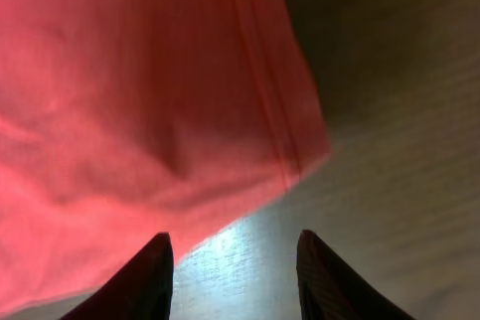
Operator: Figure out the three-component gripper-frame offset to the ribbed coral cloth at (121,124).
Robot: 4.2 centimeters left, then 2.5 centimeters up, then 4.2 centimeters forward
